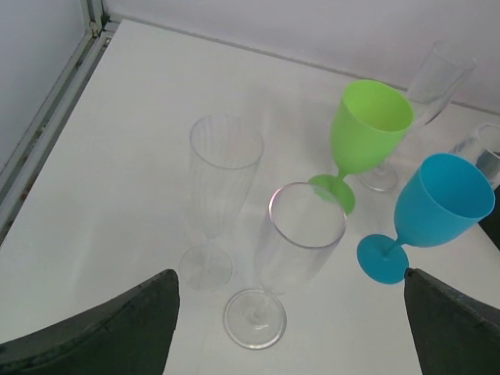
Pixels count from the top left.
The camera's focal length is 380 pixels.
**Question:** Should the robot move its gripper left or right to line up with the green plastic goblet at (x=357, y=132)?
**Answer:** right

**Question:** Looking through the camera, how would the green plastic goblet at (x=357, y=132) have to move, left/right, up/down and forward/back, to end up at the blue plastic goblet at (x=446, y=197)? Measure in millimeters.
**Answer:** 102 right, 66 down, 20 forward

